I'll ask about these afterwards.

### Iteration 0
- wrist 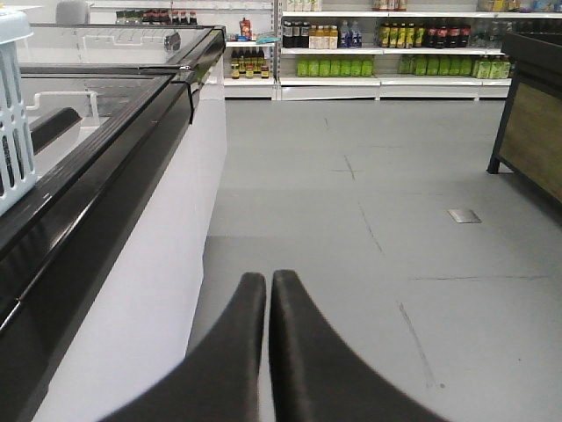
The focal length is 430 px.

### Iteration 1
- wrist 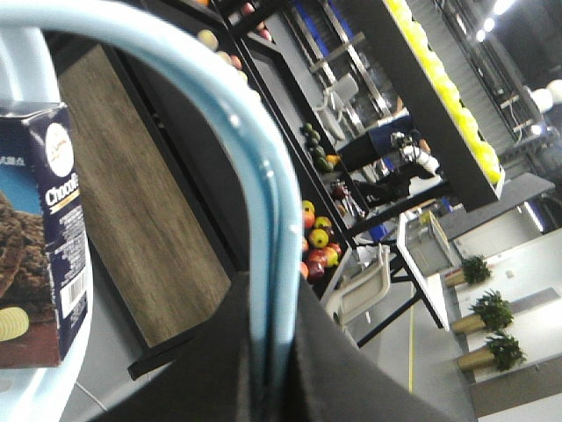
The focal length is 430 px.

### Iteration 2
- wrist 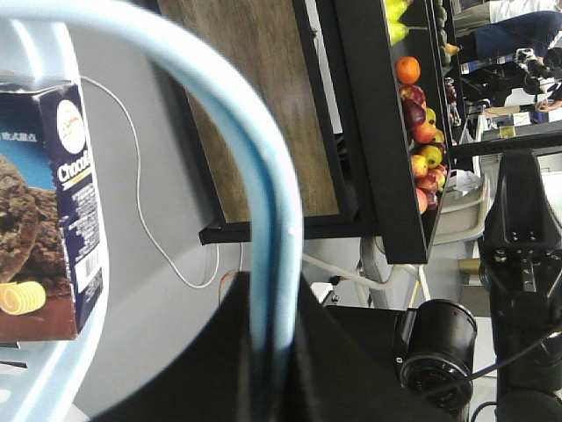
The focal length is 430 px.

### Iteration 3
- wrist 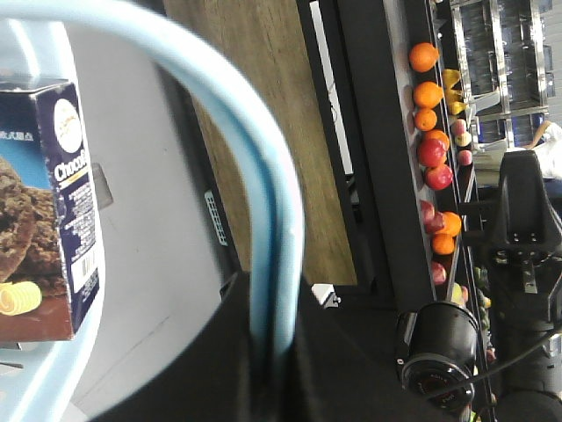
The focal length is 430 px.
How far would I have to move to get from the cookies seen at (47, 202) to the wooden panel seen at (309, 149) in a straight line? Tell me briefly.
They're about 107.1 cm apart.

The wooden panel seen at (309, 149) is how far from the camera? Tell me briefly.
I'd estimate 123.5 cm.

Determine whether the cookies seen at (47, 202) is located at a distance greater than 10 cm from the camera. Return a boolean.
true

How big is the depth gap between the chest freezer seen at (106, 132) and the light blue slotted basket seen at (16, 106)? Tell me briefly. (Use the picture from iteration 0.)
Estimated 18.8 cm.

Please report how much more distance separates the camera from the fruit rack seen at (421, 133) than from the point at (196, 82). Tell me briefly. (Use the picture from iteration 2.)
By about 131.3 cm.

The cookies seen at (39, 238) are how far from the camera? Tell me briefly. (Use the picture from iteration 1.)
It's 19.5 cm away.

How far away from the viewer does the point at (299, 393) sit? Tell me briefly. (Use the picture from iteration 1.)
6.4 cm or so.

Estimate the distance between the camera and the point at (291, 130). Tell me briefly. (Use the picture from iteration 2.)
The point at (291, 130) sits about 126.0 cm away.

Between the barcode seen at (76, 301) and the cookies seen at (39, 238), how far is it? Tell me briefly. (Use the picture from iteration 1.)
Around 4.4 cm, point to point.

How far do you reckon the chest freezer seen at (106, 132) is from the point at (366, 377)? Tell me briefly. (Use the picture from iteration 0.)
~54.2 cm

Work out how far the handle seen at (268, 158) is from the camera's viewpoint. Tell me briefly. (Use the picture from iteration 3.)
Roughly 8.2 cm.

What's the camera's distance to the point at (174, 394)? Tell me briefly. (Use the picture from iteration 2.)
Somewhere near 6.2 cm.

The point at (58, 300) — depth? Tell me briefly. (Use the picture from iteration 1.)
That's 20.9 cm.

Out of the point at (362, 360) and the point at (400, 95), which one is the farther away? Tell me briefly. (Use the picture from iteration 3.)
It's the point at (400, 95).

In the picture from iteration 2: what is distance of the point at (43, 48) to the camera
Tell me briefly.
Maybe 20.7 cm.

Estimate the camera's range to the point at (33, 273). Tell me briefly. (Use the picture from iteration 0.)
Estimated at 29.5 cm.

